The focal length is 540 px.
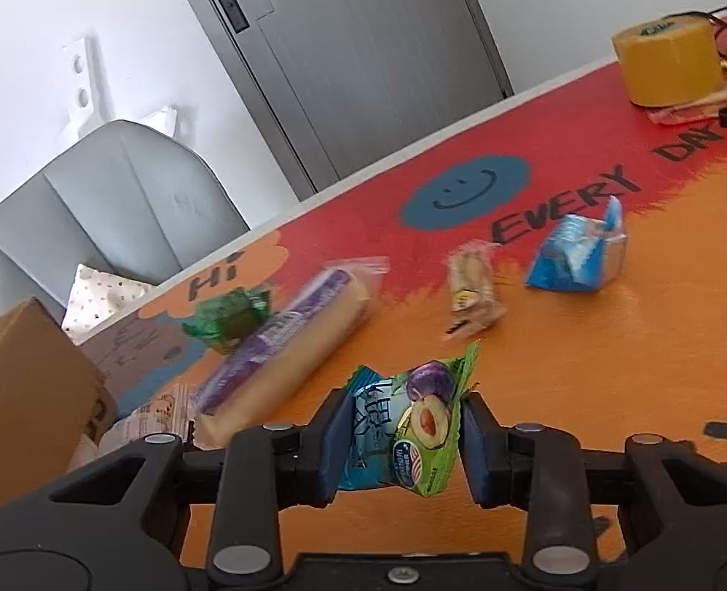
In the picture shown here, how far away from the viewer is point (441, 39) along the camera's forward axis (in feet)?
5.553

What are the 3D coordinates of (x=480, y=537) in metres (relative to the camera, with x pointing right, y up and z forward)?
(0.037, -0.080, 0.163)

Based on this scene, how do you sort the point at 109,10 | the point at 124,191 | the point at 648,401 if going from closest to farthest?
the point at 648,401 → the point at 124,191 → the point at 109,10

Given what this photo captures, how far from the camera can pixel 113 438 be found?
0.307m

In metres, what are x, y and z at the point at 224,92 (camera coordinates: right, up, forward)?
(-0.470, 0.662, 1.671)

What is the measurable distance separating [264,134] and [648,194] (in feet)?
5.424

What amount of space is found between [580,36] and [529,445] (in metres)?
1.306

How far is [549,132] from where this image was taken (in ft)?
1.218

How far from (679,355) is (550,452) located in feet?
0.405

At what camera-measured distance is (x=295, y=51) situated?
164.4cm

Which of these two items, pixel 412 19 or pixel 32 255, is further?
pixel 412 19

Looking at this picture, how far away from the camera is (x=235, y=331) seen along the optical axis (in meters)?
0.309

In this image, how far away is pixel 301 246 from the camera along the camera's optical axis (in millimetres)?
408

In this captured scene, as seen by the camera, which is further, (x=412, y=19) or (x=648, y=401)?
(x=412, y=19)

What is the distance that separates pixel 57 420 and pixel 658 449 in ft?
0.971

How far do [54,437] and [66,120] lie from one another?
1.736m

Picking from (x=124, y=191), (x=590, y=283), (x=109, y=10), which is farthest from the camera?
(x=109, y=10)

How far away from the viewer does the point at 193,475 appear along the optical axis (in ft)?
0.297

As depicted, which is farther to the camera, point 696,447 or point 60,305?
point 60,305

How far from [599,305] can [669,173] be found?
11.0 cm

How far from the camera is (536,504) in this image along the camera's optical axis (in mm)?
70

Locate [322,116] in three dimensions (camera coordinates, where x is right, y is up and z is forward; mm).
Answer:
(-145, 600, 1769)

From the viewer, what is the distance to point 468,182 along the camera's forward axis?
36.5 centimetres
